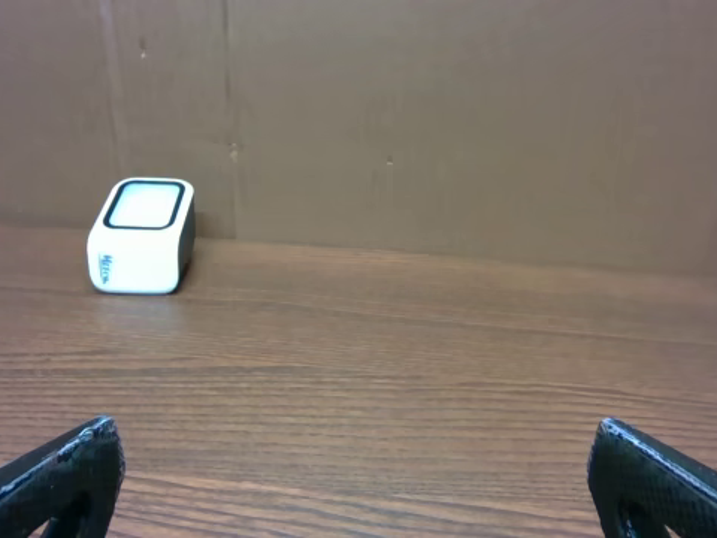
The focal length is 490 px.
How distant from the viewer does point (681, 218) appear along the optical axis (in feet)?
1.977

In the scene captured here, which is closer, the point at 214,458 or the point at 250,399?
the point at 214,458

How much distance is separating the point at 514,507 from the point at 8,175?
2.274 ft

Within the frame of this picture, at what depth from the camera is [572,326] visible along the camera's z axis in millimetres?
504

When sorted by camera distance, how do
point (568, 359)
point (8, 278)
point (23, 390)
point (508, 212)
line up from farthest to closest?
1. point (508, 212)
2. point (8, 278)
3. point (568, 359)
4. point (23, 390)

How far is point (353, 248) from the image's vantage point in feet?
2.108

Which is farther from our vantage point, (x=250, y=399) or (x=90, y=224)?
(x=90, y=224)

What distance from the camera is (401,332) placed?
471mm

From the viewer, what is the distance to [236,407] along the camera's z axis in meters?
0.363

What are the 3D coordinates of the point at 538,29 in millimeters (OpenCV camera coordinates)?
(193, -257, 517)

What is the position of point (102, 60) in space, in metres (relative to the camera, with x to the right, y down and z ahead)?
(-0.296, -0.241, 0.551)

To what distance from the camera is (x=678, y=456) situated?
0.075m

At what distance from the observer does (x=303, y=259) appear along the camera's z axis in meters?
0.606

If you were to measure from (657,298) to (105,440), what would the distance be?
2.076 ft

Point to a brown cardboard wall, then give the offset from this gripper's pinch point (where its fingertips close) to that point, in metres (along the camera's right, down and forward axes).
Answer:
[475, 118], offset (0.137, -0.209, 0.467)

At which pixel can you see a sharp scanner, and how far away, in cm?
[141,236], 48.0 cm

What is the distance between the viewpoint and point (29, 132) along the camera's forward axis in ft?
1.946

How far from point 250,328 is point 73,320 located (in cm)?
16.5

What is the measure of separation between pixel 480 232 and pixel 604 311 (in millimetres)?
172
